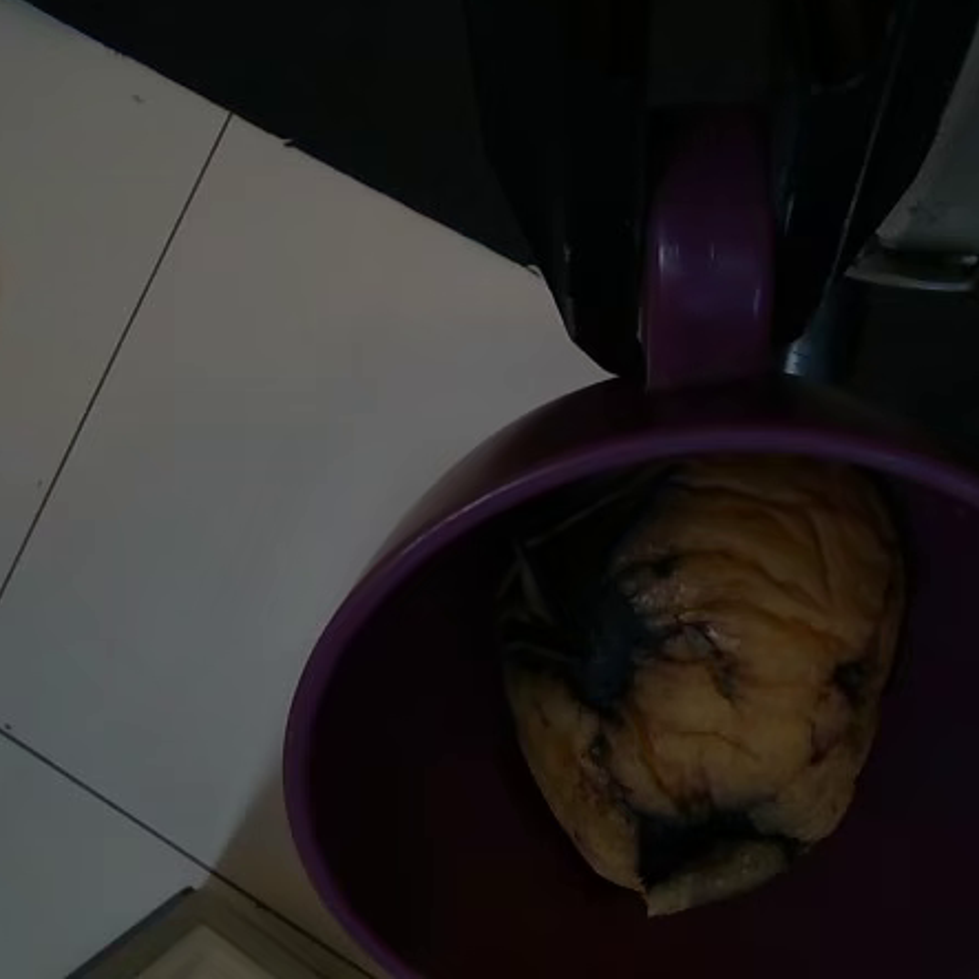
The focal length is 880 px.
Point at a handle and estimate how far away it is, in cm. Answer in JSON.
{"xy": [710, 215], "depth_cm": 7.6}
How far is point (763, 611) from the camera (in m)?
0.134
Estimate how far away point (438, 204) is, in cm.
68.8
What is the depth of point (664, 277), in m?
0.079
